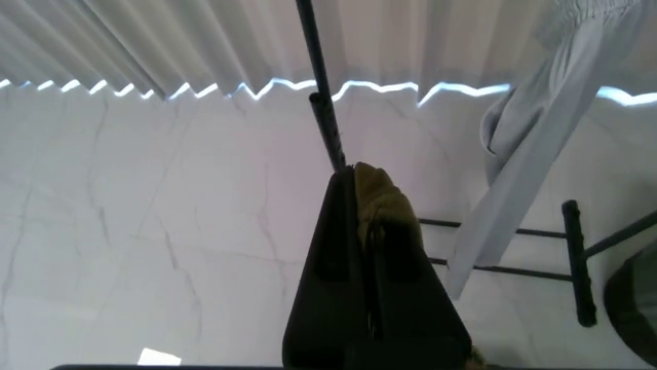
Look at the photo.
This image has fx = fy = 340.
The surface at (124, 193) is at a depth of 1.517 metres.
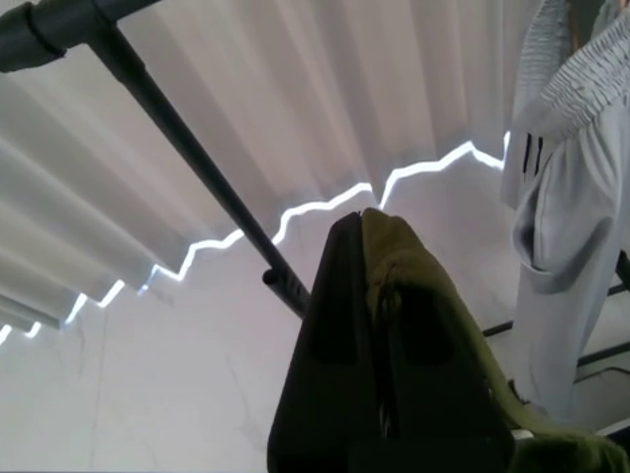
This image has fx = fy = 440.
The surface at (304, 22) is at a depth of 1.057 metres.
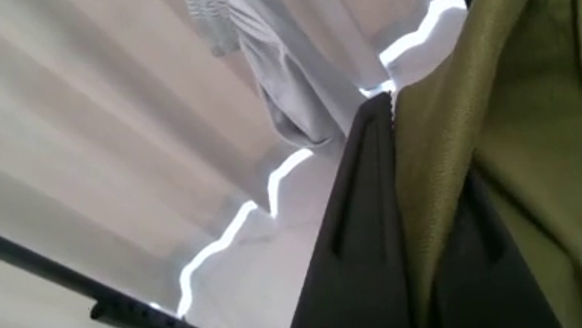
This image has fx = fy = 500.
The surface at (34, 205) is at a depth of 1.309 metres.
